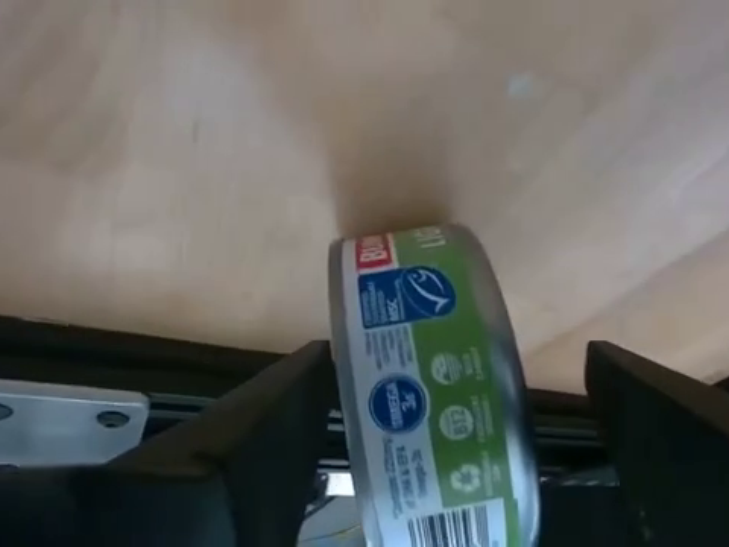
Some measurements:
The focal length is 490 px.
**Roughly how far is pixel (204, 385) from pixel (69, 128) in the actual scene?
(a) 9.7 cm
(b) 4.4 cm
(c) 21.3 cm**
(a)

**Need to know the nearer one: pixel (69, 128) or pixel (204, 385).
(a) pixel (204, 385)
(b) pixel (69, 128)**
(b)

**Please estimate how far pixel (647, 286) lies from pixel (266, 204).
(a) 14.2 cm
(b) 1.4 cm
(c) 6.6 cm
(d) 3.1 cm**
(a)

